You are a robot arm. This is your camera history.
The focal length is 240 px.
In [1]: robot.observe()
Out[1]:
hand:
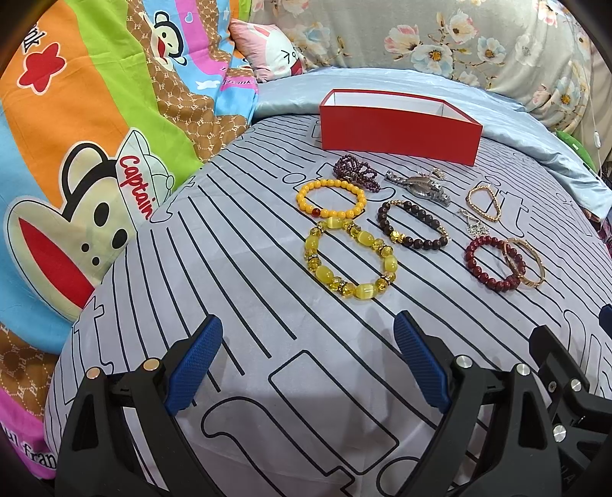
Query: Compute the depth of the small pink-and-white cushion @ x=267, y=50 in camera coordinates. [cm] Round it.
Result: The small pink-and-white cushion @ x=267, y=50 sits about 71 cm away.
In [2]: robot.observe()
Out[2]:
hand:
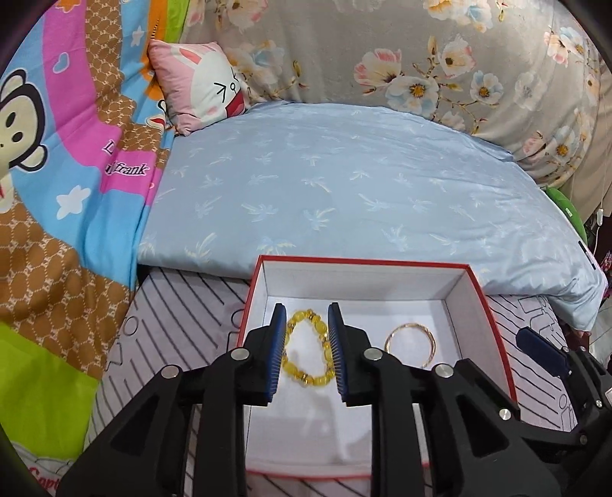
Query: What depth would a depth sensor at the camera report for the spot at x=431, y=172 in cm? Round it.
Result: 47 cm, roughly.
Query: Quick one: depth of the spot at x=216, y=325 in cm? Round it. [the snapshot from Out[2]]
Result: I'd estimate 23 cm.
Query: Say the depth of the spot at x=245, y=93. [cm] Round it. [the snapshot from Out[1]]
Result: Depth: 47 cm.
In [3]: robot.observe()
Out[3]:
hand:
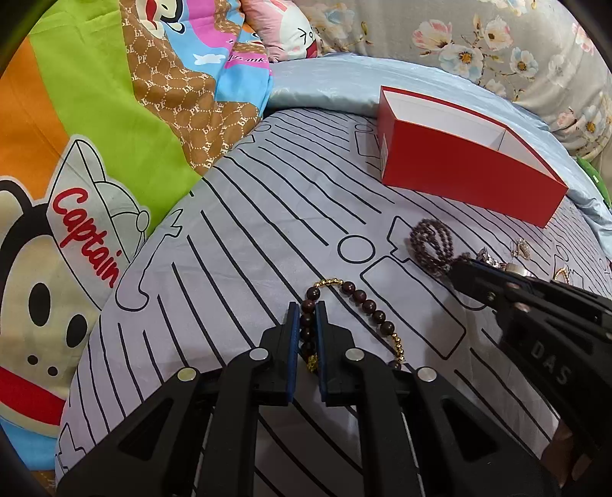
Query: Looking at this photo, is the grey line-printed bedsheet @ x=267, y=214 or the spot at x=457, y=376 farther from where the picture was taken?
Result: It would be the grey line-printed bedsheet @ x=267, y=214.
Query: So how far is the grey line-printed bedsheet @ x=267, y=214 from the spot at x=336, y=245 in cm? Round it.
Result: approx 6 cm
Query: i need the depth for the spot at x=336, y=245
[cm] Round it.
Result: 16 cm from the camera.
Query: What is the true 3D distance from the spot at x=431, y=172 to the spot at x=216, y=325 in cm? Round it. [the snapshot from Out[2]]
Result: I'd say 52 cm.
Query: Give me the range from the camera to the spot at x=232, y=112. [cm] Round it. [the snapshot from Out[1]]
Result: The depth is 43 cm.
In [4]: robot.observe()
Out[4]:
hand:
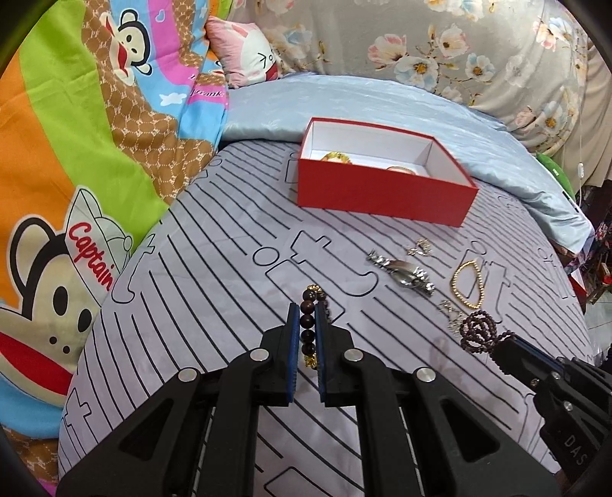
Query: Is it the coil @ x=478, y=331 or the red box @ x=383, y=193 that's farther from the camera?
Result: The red box, it's more distant.
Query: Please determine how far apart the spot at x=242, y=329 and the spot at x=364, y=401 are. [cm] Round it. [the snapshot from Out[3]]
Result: 8 cm
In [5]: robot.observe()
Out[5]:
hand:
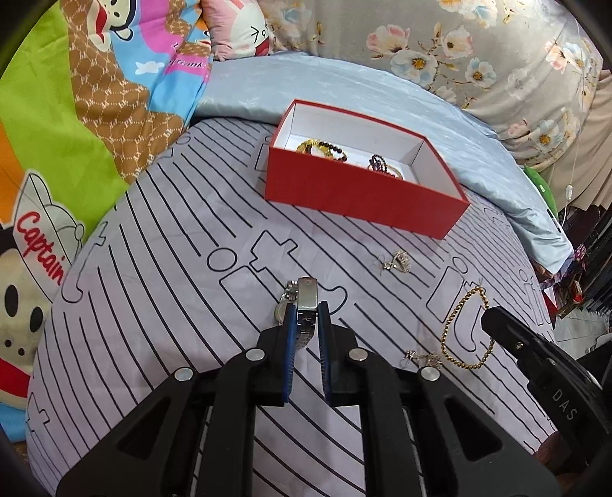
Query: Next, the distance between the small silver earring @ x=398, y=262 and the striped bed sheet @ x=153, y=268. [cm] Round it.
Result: ~24 cm
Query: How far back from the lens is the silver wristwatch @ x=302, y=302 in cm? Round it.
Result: Close to 13 cm.
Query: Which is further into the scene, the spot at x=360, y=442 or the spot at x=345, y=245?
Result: It would be the spot at x=345, y=245.
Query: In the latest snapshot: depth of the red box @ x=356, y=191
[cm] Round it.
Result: The depth is 23 cm.
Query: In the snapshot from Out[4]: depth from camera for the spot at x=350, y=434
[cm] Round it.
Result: Its depth is about 13 cm.
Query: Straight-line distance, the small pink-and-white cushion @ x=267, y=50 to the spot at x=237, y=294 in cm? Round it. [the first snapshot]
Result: 102 cm or so.
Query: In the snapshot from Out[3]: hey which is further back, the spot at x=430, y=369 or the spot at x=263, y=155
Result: The spot at x=263, y=155 is further away.
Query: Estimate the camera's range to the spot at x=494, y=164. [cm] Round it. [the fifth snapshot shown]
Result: 53 cm, roughly.
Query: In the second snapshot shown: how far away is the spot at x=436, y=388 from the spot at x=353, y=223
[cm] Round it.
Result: 26 cm
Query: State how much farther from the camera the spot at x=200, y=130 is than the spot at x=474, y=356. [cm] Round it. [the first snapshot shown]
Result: by 30 cm
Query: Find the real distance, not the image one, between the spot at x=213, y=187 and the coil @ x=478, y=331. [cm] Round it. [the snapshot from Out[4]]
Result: Roughly 35 cm.
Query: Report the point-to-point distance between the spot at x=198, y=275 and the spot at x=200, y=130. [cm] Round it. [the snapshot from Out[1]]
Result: My estimate is 38 cm.
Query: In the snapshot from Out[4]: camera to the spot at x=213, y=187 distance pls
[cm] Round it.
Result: 31 cm or so.
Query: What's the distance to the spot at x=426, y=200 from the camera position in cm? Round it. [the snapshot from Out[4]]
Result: 26 cm, roughly.
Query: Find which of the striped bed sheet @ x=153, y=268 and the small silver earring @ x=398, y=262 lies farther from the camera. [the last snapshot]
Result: The small silver earring.
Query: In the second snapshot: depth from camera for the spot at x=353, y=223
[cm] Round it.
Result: Depth: 31 cm.
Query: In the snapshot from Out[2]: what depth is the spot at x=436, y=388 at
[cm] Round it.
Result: About 6 cm from the camera.
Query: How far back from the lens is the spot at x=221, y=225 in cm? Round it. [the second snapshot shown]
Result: Looks like 29 cm.
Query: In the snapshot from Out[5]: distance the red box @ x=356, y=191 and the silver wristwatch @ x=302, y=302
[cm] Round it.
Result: Looks like 14 cm.
